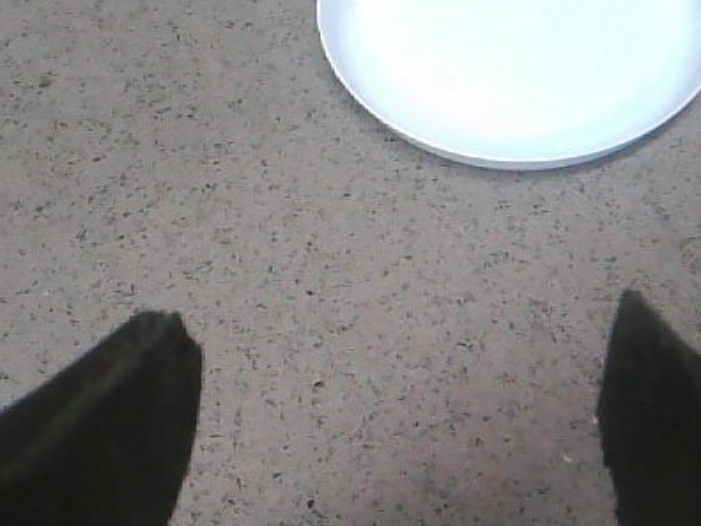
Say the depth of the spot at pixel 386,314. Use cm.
33.6 cm
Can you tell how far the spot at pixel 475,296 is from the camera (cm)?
33.5 cm
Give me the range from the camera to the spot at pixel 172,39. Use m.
0.415 m
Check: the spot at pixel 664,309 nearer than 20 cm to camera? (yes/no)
No
